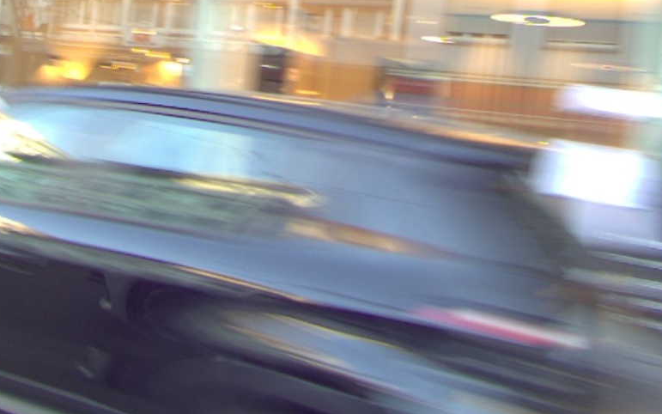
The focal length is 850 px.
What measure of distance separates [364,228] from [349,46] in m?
16.3

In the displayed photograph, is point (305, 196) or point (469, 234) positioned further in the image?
point (305, 196)

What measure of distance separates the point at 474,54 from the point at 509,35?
1.72ft

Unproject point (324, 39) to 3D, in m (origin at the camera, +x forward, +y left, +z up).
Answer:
(17.55, 0.16, 3.36)

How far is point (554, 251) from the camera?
101 inches

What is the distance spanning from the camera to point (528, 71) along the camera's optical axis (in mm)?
11282

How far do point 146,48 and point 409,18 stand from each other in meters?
3.99

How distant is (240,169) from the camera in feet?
8.16

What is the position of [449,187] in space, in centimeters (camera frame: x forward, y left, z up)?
(238, -33, 5)

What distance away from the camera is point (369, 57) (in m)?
18.2

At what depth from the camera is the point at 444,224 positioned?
2.29 meters

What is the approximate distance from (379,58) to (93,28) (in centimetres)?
794

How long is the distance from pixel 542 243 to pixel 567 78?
9091mm

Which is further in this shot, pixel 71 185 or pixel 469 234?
pixel 71 185

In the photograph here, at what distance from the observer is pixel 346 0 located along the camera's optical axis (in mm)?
11463

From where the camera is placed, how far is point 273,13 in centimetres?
1382

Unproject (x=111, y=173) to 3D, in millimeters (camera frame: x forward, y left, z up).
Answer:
(2709, 713, 105)

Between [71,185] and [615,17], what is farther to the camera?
[615,17]

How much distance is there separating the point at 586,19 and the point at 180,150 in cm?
905

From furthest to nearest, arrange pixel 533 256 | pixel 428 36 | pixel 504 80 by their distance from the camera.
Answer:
pixel 428 36
pixel 504 80
pixel 533 256

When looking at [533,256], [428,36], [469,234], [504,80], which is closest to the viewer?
[469,234]

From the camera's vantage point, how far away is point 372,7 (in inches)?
465

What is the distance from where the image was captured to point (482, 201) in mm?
2362
